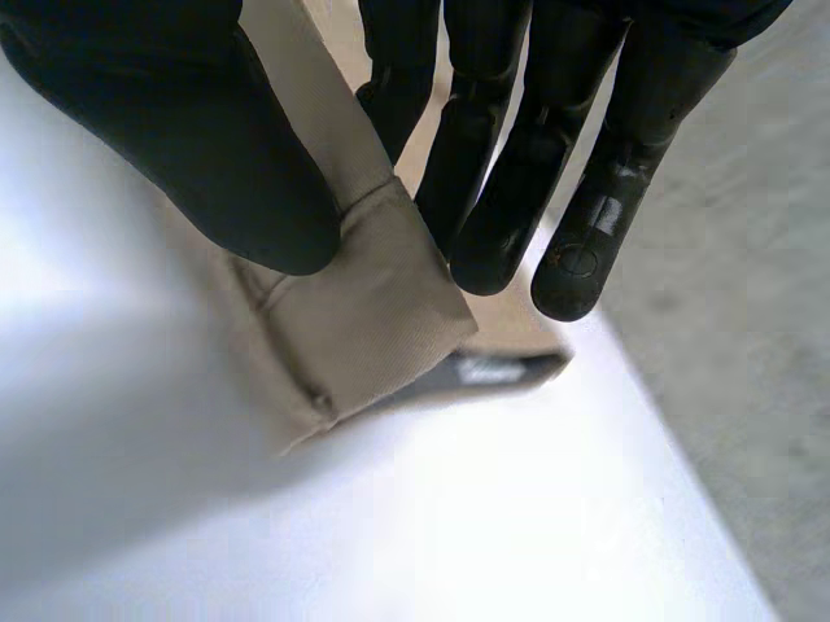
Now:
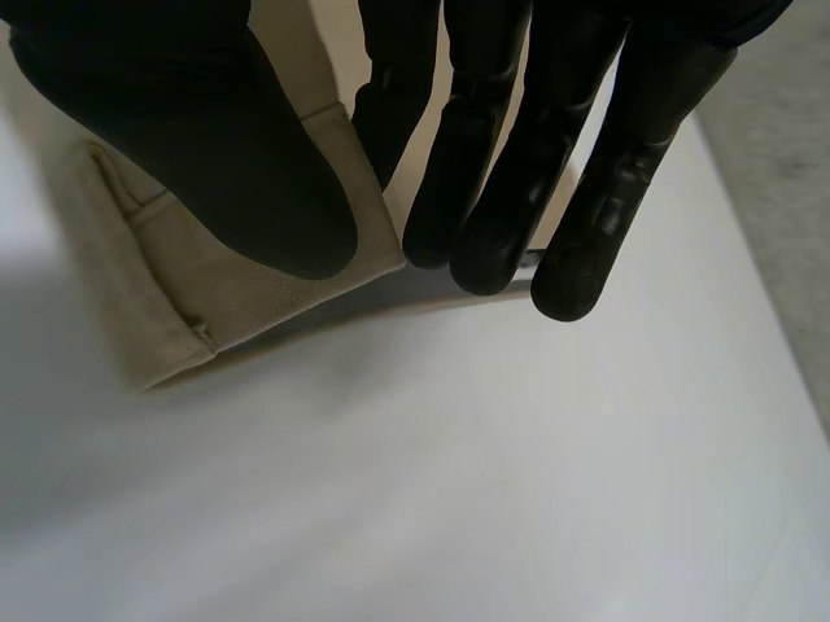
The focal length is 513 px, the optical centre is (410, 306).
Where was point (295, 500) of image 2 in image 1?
out of view
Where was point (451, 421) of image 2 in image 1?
out of view
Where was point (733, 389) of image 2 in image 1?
[657, 553]
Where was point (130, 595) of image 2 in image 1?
out of view
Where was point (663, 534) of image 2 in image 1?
out of view
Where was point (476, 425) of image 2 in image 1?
out of view
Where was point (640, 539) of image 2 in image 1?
out of view
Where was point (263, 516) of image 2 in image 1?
out of view
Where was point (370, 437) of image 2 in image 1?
out of view
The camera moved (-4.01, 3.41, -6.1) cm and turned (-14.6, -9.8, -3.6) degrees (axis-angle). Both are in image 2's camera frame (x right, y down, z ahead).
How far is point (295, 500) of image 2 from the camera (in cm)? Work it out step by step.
Match in image 1: out of view, so can't triangulate
Depth ≈ 21.0 cm
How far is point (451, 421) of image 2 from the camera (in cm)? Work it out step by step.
Match in image 1: out of view, so can't triangulate
Depth ≈ 27.0 cm
